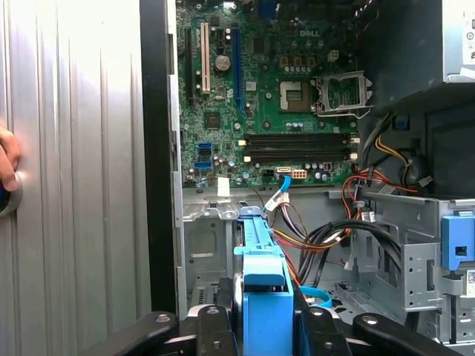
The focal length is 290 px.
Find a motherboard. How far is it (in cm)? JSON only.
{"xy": [289, 96], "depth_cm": 38.9}
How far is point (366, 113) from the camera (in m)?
0.38
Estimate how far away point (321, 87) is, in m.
0.39
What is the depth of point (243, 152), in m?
0.38
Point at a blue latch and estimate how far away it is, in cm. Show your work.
Pixel: (456, 241)
Edge pixels: (457, 215), (457, 269)
Apparent span = 269 − 215 = 54 px
Actual span ≈ 4.7 cm
Distance = focal length × actual span ÷ apparent span = 290 × 4.7 ÷ 54 = 25.2 cm
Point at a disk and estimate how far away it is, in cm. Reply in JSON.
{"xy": [263, 278], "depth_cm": 11.7}
